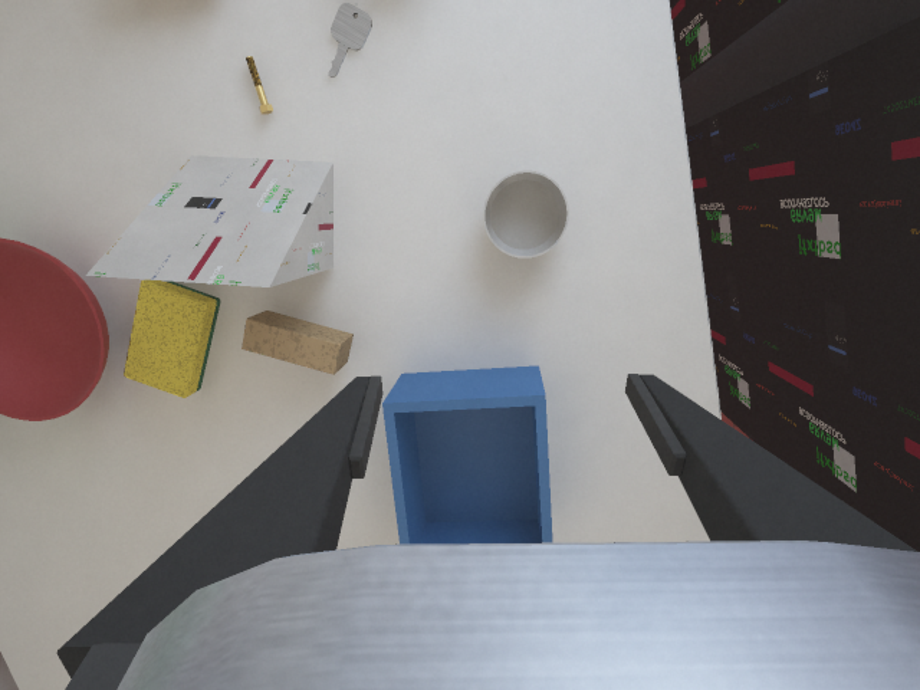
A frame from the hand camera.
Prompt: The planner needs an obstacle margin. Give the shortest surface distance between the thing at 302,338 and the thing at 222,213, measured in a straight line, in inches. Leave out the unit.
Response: 1.6

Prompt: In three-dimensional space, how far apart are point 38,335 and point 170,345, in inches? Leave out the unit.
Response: 5.6

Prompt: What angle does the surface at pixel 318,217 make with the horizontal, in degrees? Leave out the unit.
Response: 90

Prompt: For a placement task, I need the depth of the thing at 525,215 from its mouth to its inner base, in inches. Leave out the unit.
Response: 1.2

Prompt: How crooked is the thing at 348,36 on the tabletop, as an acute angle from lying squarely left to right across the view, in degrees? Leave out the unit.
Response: 61

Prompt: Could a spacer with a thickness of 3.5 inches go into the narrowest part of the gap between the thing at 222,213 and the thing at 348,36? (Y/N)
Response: N

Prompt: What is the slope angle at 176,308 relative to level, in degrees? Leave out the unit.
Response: 0

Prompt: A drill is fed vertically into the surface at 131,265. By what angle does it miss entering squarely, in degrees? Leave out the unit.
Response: 56

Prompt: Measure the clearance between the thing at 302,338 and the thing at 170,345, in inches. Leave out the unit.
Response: 1.6

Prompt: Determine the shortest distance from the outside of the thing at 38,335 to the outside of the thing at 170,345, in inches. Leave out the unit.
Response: 0.5

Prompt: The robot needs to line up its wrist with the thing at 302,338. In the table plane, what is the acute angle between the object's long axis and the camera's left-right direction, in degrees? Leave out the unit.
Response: 15

